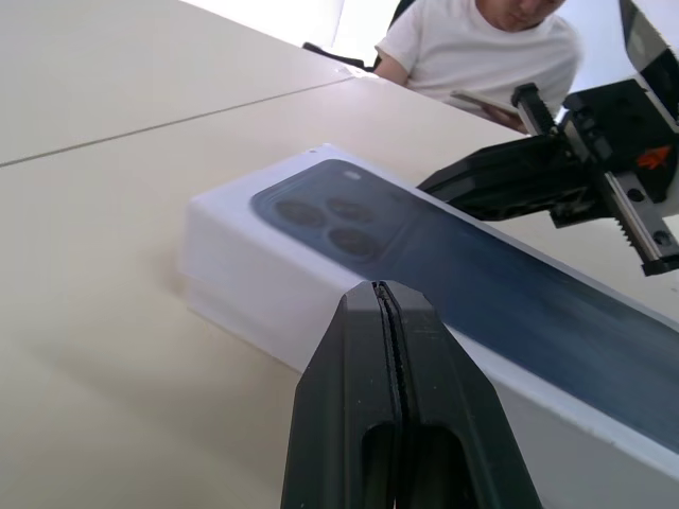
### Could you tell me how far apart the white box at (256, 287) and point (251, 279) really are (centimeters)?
About 0.3cm, straight-line.

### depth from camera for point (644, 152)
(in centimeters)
Point (644, 152) sits about 16.2cm away.

